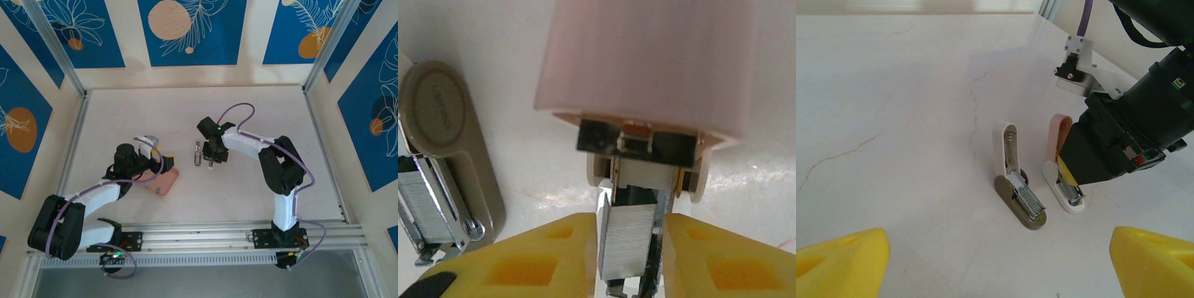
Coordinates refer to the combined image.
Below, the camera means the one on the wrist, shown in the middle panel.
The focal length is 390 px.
Measure how far the pink stapler at x=647, y=43 sits above or below the gripper's centerline in the wrist view. (Unit: cm) Reply in plain English. Answer: Relative to where the jaws point in the wrist view, the pink stapler at x=647, y=43 is 5 cm up.
How far is the pink stapler at x=647, y=43 from me, looking through this camera? (Unit: cm) Reply in plain English. Answer: The z-distance from the camera to the pink stapler at x=647, y=43 is 7 cm.
